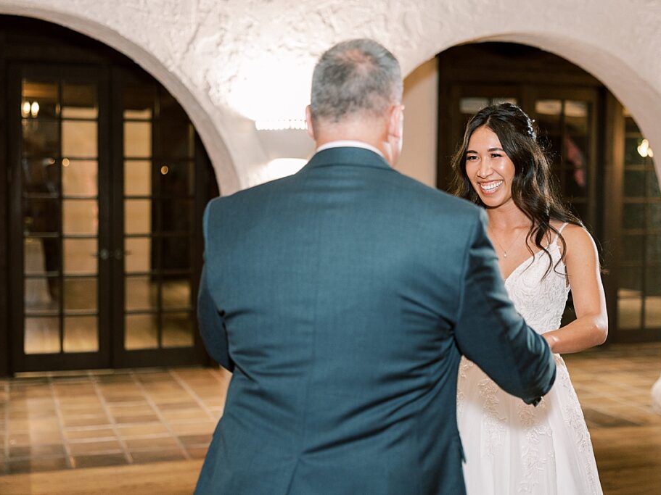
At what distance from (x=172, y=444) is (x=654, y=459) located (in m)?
2.82

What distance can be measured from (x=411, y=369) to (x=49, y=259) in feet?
20.2

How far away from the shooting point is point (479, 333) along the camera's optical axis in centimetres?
146

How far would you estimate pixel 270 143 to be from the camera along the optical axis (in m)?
4.72

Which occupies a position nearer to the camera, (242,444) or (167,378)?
(242,444)

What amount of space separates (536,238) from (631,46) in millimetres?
2995

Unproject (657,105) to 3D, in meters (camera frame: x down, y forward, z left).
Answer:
(-0.92, 5.47, -2.11)

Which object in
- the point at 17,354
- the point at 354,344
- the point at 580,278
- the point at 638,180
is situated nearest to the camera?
the point at 354,344

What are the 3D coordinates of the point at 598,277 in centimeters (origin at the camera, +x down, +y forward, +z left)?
(10, 265, -84)

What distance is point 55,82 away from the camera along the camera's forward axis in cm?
700

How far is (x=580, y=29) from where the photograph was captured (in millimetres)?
5074

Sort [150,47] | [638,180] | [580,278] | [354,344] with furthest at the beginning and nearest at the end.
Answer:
[638,180] → [150,47] → [580,278] → [354,344]

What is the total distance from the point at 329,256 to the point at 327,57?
353 millimetres

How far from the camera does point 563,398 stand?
2.69 meters

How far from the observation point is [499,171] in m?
2.75

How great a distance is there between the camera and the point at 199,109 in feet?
15.4

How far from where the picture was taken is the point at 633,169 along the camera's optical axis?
27.1 feet

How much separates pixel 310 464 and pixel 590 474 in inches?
59.1

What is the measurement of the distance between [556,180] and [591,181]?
5.40 meters

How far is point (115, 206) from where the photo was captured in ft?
23.6

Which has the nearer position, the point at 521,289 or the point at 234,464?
the point at 234,464

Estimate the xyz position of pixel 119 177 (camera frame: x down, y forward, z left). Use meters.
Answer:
(-0.59, 7.17, 1.78)

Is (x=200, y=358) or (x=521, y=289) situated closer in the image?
(x=521, y=289)
